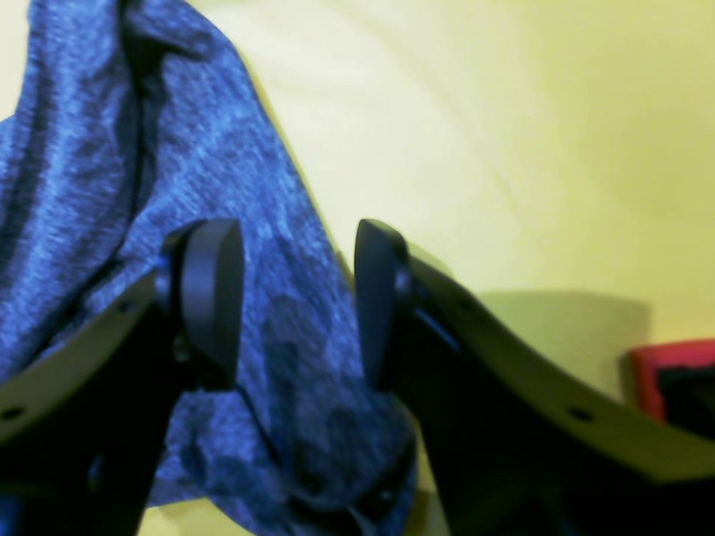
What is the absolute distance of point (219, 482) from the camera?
0.461ft

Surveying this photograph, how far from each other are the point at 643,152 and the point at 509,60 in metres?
0.047

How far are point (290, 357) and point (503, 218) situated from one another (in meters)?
0.082

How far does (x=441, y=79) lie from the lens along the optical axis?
13.1 centimetres

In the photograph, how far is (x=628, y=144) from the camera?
126 mm

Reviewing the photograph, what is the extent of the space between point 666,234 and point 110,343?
14.7 centimetres

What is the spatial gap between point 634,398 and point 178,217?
0.526ft

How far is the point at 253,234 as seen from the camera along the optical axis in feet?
0.458

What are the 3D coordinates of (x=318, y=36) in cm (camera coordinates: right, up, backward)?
(-1.3, 7.7, -13.4)

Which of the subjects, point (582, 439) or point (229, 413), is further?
point (229, 413)

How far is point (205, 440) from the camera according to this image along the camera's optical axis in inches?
5.61

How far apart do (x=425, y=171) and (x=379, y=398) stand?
0.074 meters

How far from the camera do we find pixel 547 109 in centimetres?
12.8

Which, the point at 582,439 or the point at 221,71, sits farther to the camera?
the point at 221,71

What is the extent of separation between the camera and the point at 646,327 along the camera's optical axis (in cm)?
13.0

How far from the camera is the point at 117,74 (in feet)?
0.402

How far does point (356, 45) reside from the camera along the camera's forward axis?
5.24 inches

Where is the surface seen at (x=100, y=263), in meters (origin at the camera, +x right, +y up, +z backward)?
(-0.098, 0.002, -0.146)

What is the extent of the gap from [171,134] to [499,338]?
12.8 cm

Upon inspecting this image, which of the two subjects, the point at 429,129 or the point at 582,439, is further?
the point at 429,129

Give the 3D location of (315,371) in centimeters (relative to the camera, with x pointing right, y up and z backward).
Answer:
(-1.4, -3.4, -13.4)
